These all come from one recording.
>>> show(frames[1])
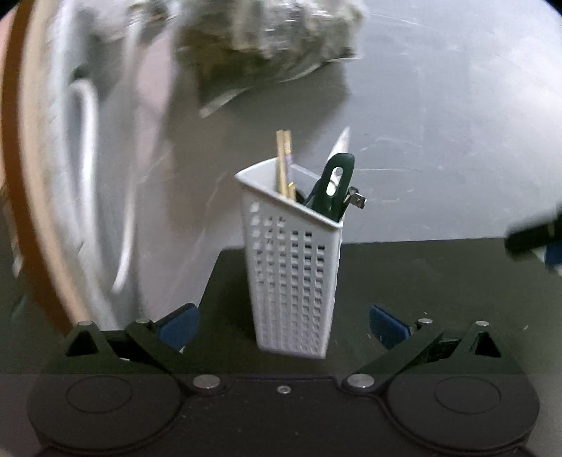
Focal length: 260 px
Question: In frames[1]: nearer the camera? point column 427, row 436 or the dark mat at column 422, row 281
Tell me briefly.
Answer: The nearer one is point column 427, row 436.

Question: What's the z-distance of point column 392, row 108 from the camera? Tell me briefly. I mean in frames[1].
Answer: The depth is 15.3 inches.

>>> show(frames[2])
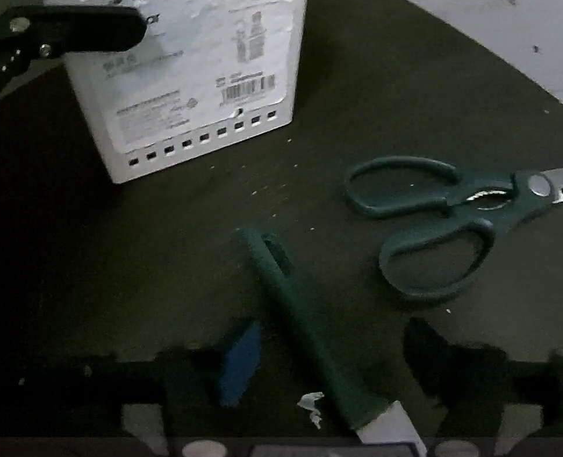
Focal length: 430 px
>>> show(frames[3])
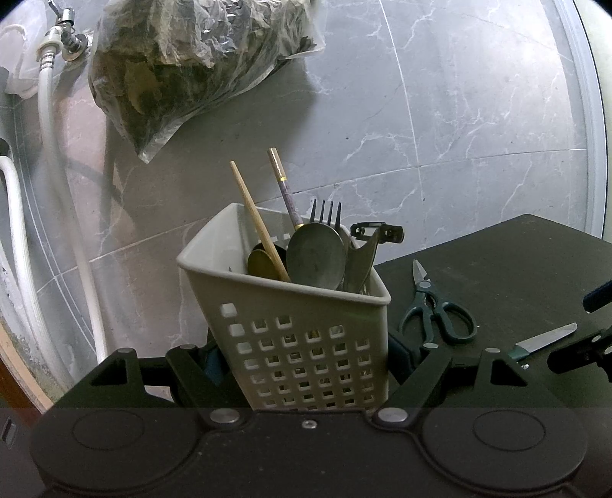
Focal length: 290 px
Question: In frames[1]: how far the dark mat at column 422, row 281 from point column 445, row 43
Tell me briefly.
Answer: I get 18.0 inches.

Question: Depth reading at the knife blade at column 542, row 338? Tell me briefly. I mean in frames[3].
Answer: Looks like 8.2 inches.

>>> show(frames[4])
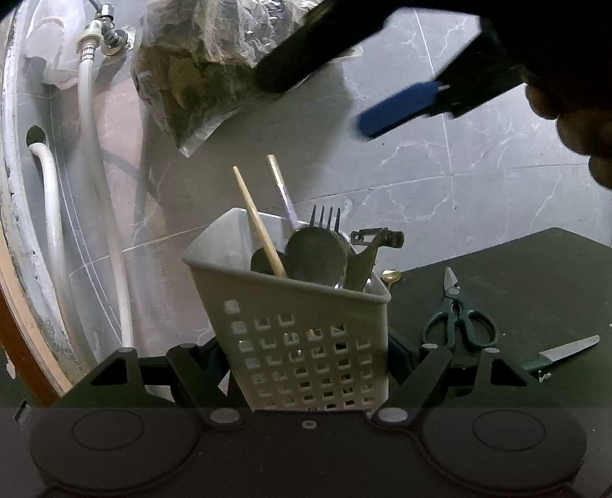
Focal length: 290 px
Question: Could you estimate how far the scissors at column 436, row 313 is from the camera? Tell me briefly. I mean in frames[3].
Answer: Its depth is about 11.4 inches.

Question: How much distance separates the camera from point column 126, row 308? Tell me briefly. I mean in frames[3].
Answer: 14.8 inches from the camera.

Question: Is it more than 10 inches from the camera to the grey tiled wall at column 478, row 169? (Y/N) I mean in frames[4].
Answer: Y

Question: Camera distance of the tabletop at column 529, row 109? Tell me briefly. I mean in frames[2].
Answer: I'd say 10.2 inches.

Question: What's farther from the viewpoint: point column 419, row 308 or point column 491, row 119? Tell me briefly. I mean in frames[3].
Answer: Point column 491, row 119 is more distant.

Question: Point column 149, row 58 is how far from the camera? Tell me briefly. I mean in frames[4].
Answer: The depth is 6.4 inches.

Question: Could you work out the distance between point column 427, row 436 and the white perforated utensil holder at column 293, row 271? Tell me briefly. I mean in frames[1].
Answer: About 6.9 inches apart.

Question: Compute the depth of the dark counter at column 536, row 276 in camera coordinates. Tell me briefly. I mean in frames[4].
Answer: The camera is 12.7 inches from the dark counter at column 536, row 276.

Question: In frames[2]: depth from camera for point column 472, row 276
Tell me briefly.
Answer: It's roughly 7.3 inches from the lens.

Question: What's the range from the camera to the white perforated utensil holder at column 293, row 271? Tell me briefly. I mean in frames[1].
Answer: Somewhere near 8.2 inches.

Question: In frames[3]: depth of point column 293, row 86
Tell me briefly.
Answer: I'd say 13.1 inches.

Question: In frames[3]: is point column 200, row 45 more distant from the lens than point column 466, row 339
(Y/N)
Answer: N

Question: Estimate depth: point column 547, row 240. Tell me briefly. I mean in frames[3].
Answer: It's 15.0 inches away.

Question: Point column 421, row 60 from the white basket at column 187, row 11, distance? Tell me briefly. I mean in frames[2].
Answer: Roughly 7.6 inches.

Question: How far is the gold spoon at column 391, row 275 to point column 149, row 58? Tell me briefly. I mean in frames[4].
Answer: Just about 16.2 inches.

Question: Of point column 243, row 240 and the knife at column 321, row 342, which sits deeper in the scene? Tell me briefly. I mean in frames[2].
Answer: Point column 243, row 240 lies farther out.

